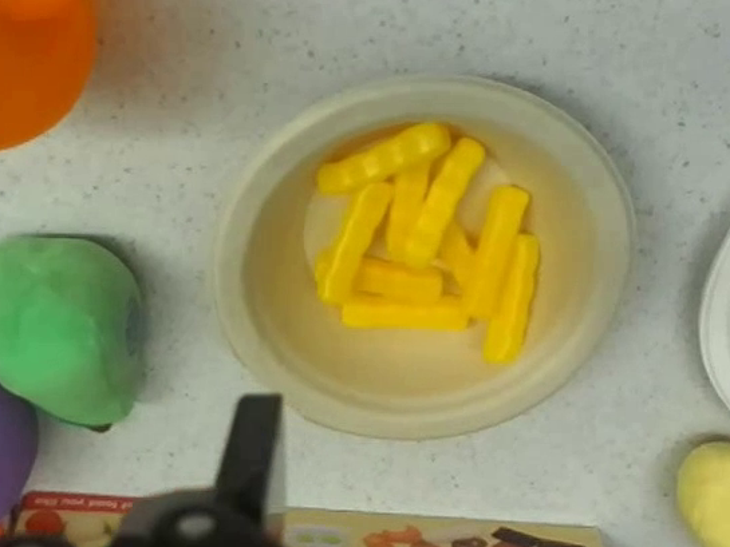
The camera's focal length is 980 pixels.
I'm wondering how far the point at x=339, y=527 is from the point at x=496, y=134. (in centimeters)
21.5
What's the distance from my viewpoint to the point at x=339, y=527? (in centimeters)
46.6
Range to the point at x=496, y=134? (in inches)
13.8
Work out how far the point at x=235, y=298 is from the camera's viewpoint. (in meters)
0.368
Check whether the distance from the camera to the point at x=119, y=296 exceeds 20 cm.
yep
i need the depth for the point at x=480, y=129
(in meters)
0.347
